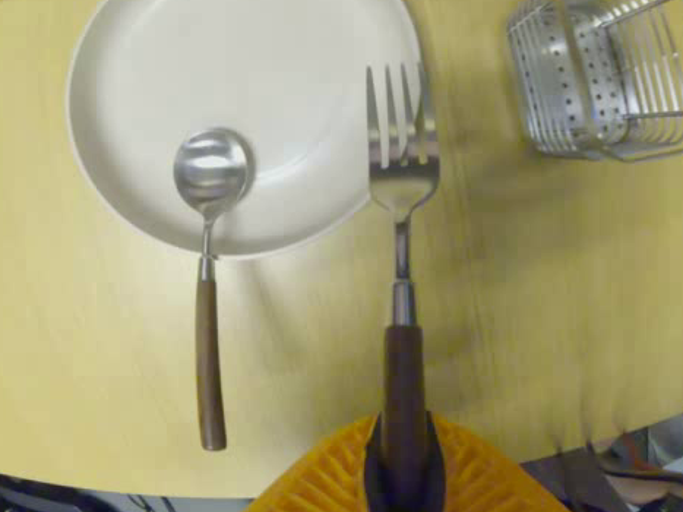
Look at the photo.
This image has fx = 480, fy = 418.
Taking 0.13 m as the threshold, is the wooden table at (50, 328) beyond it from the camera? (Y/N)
Y
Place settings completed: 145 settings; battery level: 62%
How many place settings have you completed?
145 settings
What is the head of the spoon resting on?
The head of the spoon is resting on the white plate.
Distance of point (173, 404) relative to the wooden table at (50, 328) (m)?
0.117
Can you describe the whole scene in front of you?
A light yellowish wooden table holds a white plate, with a spoon resting on the plate's edge and a metal wire basket off to the right. A fork with a dark handle is held out over the table, and an orange ribbed part is visible at the bottom edge. Some dark items and cables can be seen beyond the table's edge.
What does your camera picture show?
It shows a fork held above a table with a plate, a spoon and a metal wire basket.
